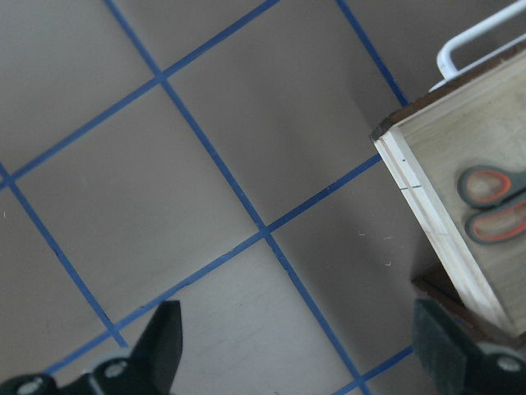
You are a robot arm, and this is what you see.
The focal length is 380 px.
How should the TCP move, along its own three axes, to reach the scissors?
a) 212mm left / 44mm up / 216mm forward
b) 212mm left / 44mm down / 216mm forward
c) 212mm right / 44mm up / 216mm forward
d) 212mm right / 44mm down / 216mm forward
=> c
